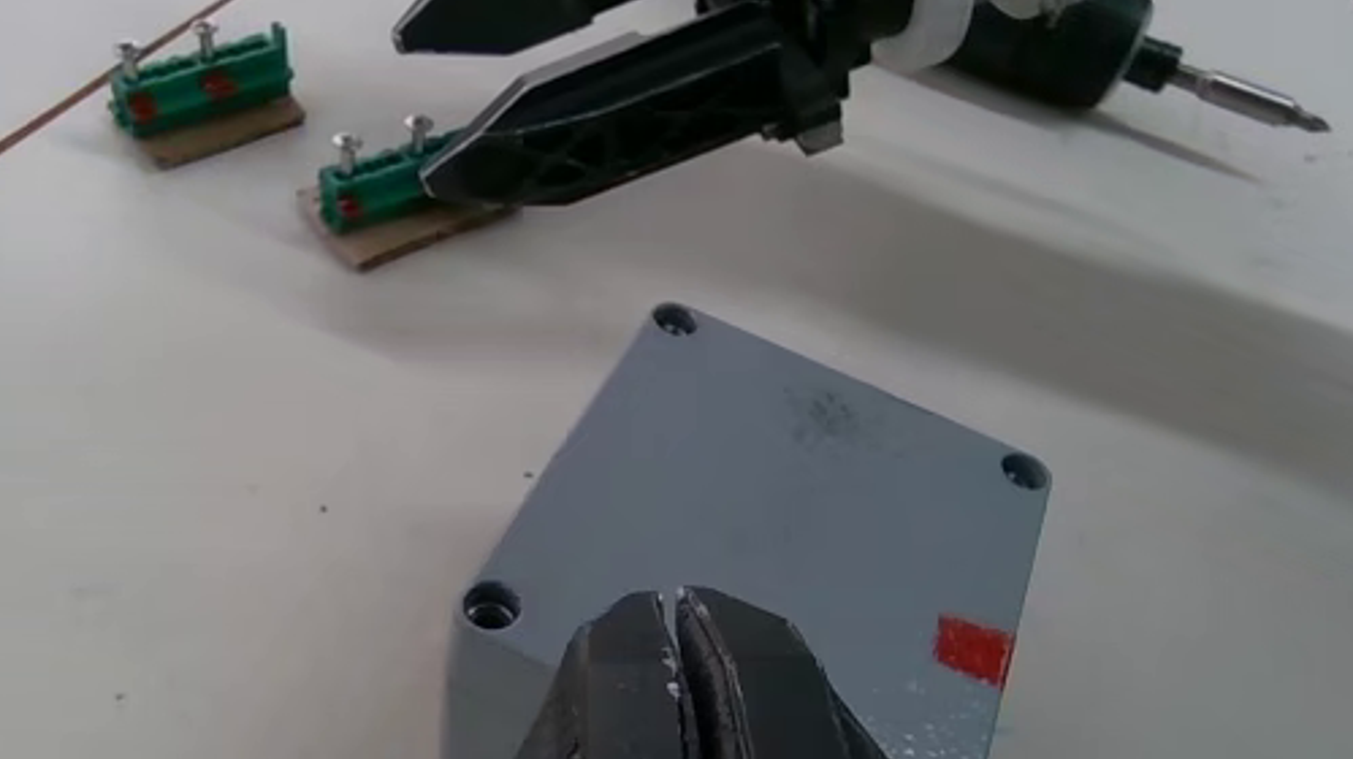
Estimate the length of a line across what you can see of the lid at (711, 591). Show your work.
Physical size ~ 7.4 cm
Opposite edges: (500, 540), (1008, 664)
Size in the image = sqrt((1008 - 500)**2 + (664 - 540)**2) = 523 px
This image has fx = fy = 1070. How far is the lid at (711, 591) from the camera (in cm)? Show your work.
Distance = focal length * physical size / size in the image = 1070 * 7.4 / 523 = 15.1 cm
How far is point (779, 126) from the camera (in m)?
0.220
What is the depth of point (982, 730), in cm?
14.0
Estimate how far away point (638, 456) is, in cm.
15.7
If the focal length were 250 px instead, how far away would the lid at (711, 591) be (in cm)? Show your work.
Distance = focal length * physical size / size in the image = 250 * 7.4 / 523 = 3.5 cm
